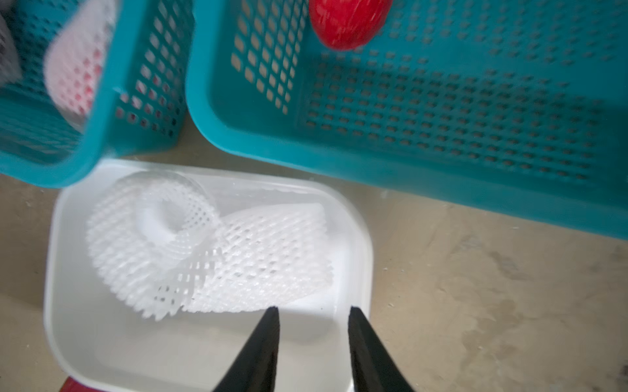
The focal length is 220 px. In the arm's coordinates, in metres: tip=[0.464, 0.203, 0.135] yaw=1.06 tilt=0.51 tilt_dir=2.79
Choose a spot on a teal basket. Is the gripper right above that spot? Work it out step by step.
Teal basket: at (407, 169)
Where the gripper would land: (325, 256)
Error right in the picture ≈ 0.044 m
Error up in the picture ≈ 0.063 m
Picture right, in the arm's axes = (cos(yaw), sin(yaw)) = (cos(1.06), sin(1.06)) = (0.489, 0.872)
Picture up, in the arm's axes = (-sin(yaw), cos(yaw)) = (-0.872, 0.489)
Move = error right × picture right + error up × picture up = 0.044 × (0.489, 0.872) + 0.063 × (-0.872, 0.489) = (-0.033, 0.069) m
New position = tip + move = (0.464, 0.203) + (-0.033, 0.069) = (0.431, 0.272) m
Distance to move = √((-0.033)² + 0.069²) = 0.076 m
Lined up (within 0.02 m)? 0.076 ≥ 0.02, so no
